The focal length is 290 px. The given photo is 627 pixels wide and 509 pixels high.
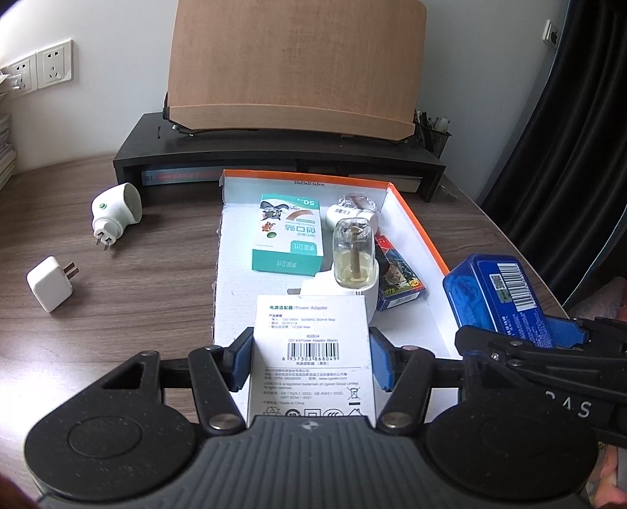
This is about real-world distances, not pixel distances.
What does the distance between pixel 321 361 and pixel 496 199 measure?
0.90 meters

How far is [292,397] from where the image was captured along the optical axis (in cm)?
12.0

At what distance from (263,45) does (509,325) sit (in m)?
0.42

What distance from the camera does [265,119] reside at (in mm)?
363

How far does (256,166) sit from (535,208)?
30.25 inches

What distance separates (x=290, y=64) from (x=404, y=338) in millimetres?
384

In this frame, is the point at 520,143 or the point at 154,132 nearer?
the point at 154,132

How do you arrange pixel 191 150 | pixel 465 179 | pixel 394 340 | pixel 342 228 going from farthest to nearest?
pixel 465 179 > pixel 191 150 > pixel 394 340 > pixel 342 228

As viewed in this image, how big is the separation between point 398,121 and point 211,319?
41.8 centimetres

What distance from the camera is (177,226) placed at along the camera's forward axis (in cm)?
32.9

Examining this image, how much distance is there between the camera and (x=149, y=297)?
0.25 m

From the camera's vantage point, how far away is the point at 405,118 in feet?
1.42

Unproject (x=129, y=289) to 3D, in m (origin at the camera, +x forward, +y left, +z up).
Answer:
(0.253, 0.184, -0.022)

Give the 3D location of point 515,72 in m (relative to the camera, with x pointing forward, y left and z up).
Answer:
(0.518, -0.566, 0.541)

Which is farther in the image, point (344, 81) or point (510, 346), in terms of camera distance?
point (344, 81)

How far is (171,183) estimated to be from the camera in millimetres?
387

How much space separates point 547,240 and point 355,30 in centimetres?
74.6

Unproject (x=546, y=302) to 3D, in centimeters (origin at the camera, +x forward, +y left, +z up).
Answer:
(36.1, -38.4, -5.7)

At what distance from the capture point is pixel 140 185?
366 mm

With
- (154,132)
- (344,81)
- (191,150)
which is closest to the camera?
(191,150)

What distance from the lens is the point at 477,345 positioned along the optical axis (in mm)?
136

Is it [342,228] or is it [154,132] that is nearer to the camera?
[342,228]

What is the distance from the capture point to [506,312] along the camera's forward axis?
0.14 m
